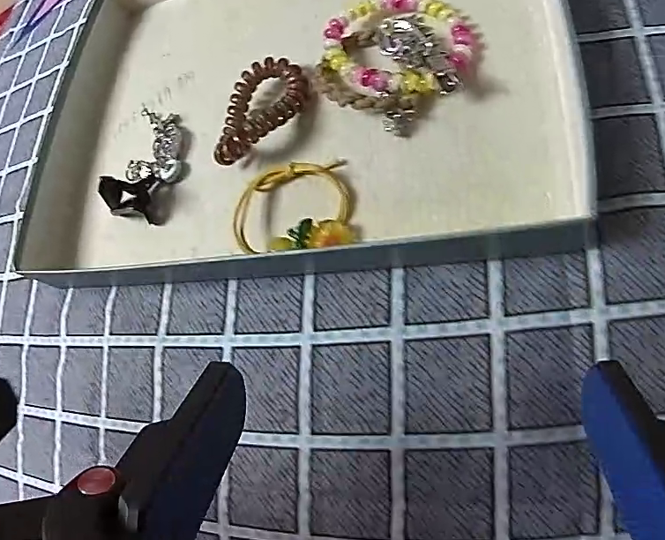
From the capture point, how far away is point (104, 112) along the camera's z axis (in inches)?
12.98

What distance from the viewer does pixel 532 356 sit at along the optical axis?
0.632 feet

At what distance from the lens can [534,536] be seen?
0.174 m

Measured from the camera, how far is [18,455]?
0.286 meters

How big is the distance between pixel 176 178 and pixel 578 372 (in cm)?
21.7

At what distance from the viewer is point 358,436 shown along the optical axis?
0.211 meters

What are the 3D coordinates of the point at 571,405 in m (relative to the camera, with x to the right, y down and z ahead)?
(0.087, 0.052, 0.183)

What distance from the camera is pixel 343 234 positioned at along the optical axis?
0.229 meters

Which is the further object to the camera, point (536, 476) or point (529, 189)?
point (529, 189)

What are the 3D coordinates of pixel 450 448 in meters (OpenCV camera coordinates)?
(0.043, 0.068, 0.196)

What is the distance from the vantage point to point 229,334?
247mm

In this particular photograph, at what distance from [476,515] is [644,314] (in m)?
0.099

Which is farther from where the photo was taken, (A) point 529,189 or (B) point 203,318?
(B) point 203,318

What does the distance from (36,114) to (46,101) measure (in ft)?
0.043

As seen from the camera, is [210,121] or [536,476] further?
[210,121]

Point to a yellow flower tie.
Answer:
(294, 210)

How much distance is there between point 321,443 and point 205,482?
124 millimetres

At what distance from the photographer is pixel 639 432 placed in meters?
0.081
